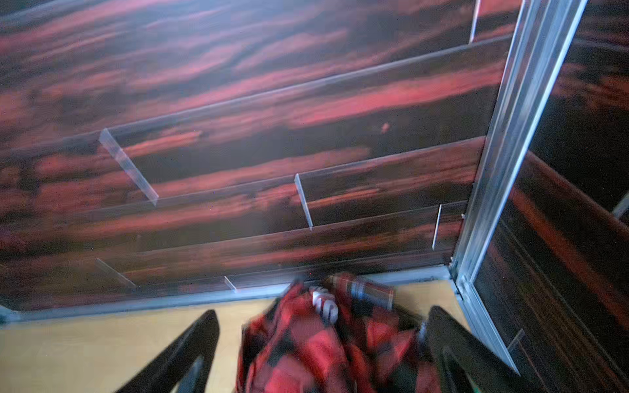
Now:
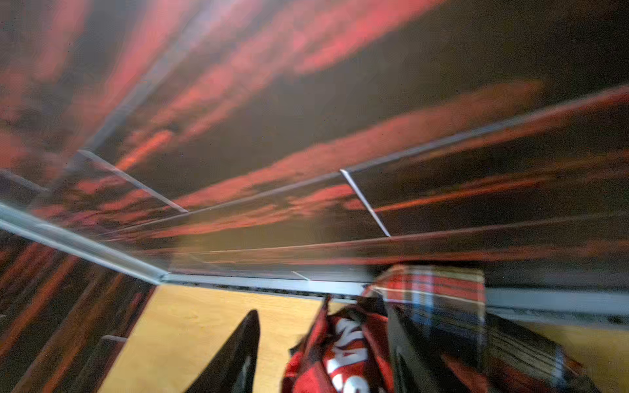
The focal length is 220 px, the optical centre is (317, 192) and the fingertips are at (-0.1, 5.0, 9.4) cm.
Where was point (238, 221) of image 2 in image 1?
[204, 209]
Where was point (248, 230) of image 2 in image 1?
[210, 220]
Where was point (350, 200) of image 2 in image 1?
[296, 194]
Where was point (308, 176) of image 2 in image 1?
[276, 175]
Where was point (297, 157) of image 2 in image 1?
[274, 163]
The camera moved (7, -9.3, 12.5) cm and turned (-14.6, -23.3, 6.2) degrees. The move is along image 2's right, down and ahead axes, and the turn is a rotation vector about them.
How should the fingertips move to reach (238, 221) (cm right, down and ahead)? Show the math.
In image 1: (204, 209)
Lens distortion: small
Without the rotation = (204, 209) rotated by (14.6, 23.3, -6.2) degrees = (301, 159)
Shift in x = 301 - 238 = 63 px
Pixels from centre = 301 - 317 = -16 px
Depth = (focal length * move right - pixels from centre * move ahead) / shift = (220 * 7 - (-16) * 12.5) / 63 = (1540 - (-200)) / 63 = 1740 / 63 = 27.6 cm
Right of the camera ≈ -10.0 cm
Down from the camera ≈ 3.4 cm
Offset = (right, down, depth) - fingertips = (-10.0, 3.4, 27.6) - (-0.1, 5.0, 9.4) = (-9.9, -1.6, 18.2) cm
Is that point where the fingertips would close? no
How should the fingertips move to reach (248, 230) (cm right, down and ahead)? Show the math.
In image 1: (210, 220)
Lens distortion: small
Without the rotation = (210, 220) rotated by (14.6, 23.3, -6.2) degrees = (308, 169)
Shift in y = 169 - 230 = -61 px
Pixels from centre = 169 - 192 = -23 px
Depth = (focal length * move down - pixels from centre * move ahead) / shift = (220 * (-9.3) - (-23) * 12.5) / (-61) = (-2046 - (-287.5)) / (-61) = -1758.5 / (-61) = 28.8 cm
Right of the camera ≈ -9.0 cm
Down from the camera ≈ 4.7 cm
Offset = (right, down, depth) - fingertips = (-9.0, 4.7, 28.8) - (-0.1, 5.0, 9.4) = (-8.9, -0.3, 19.4) cm
Is that point where the fingertips would close? no
